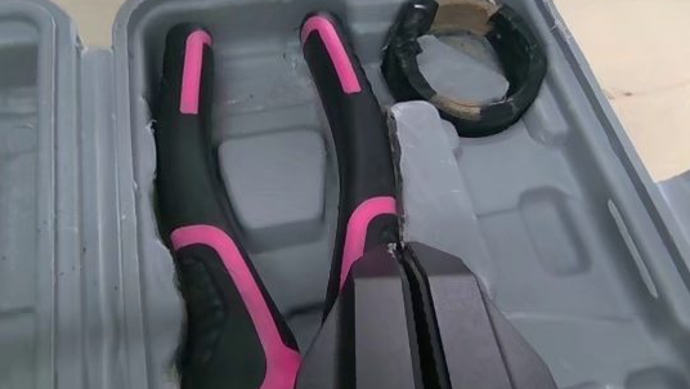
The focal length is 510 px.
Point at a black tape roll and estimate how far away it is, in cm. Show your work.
Location: (440, 13)
Opposite edges: (396, 23), (535, 97)
Apparent size = sqrt((535 - 396)^2 + (97 - 23)^2) = 157 px
Real size: about 4.3 cm
Distance = focal length * real size / apparent size = 510 * 4.3 / 157 = 14.0 cm
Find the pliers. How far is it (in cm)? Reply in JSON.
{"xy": [240, 358], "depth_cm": 8.9}
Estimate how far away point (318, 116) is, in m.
0.130
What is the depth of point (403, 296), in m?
0.073
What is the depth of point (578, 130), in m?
0.127
